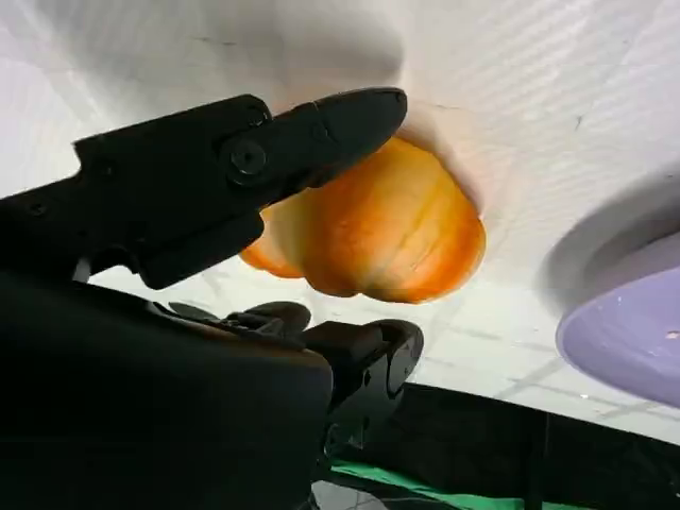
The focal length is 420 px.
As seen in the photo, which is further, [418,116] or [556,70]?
[418,116]

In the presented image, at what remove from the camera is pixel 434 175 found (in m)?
0.12

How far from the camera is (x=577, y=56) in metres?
0.10

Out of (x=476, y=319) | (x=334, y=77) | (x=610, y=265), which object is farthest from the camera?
(x=476, y=319)

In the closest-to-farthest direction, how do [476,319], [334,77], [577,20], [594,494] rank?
1. [577,20]
2. [334,77]
3. [476,319]
4. [594,494]

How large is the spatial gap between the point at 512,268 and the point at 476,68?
0.339 feet

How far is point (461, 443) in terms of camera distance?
61.9 cm

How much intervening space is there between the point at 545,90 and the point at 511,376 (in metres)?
0.27

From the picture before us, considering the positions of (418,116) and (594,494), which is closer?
(418,116)

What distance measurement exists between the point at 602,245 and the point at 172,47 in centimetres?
16.3

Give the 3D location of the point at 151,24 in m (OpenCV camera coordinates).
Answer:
(-0.055, -0.068, 0.119)

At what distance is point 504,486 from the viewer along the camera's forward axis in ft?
1.91

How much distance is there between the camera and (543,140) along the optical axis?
0.393 ft

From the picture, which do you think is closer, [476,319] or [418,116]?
[418,116]

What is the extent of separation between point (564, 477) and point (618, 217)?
58.2cm

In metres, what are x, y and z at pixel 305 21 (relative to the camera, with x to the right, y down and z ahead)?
(-0.009, -0.061, 0.107)

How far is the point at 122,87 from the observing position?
5.68 inches

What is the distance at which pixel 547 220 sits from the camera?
0.492 ft

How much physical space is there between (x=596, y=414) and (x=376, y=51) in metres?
0.39

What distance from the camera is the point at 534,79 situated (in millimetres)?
104

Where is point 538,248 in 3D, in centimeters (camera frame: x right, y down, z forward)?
(7.9, -0.4, 16.6)

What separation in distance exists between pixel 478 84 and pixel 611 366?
167 millimetres

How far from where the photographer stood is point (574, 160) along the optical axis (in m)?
0.12
